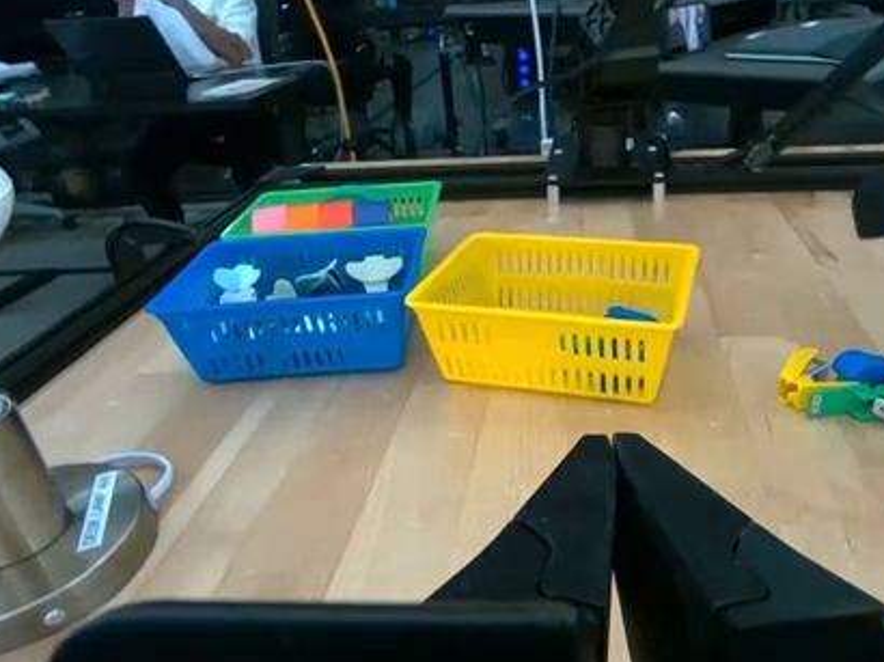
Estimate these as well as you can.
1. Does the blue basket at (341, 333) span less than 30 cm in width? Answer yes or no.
Yes.
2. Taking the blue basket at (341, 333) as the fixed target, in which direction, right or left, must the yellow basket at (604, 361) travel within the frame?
Left.
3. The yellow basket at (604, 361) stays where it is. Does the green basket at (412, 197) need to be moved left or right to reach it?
Right.
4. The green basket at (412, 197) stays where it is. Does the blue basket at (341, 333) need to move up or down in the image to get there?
Up.
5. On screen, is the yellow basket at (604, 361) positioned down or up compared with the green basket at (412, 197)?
Down.
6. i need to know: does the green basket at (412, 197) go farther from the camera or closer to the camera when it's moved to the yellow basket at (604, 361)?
Closer.
